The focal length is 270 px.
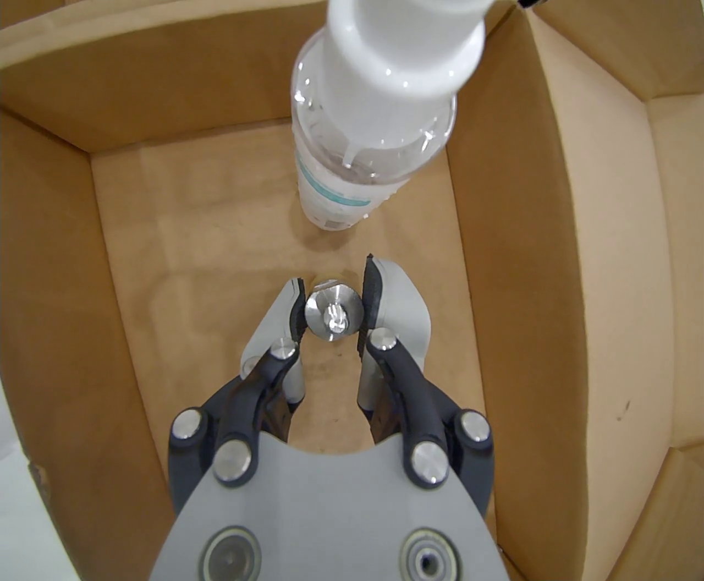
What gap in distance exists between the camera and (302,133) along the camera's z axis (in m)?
0.065

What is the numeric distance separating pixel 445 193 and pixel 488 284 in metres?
0.061

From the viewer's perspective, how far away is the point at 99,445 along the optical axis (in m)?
0.112

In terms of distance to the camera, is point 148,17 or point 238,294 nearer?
point 148,17

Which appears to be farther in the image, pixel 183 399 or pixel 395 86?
pixel 183 399

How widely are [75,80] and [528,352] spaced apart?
234 mm

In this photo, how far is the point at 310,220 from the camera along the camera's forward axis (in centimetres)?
15.0

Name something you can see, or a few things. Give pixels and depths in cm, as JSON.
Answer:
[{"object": "white cap", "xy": [374, 118], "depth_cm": 4.9}]

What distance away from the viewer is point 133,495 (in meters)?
0.124

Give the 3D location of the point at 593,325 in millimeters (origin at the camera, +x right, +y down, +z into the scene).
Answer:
(107, 19, 105)

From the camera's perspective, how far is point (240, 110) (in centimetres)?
13.2

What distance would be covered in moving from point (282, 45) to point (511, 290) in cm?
15.4

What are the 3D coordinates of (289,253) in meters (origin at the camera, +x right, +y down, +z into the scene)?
(-0.031, -0.015, 0.153)

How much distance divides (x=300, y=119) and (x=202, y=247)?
0.111 metres

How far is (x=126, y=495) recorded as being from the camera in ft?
0.389

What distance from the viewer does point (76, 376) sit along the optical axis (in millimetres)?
109

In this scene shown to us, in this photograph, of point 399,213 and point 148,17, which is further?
point 399,213

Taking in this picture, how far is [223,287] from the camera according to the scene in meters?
0.149
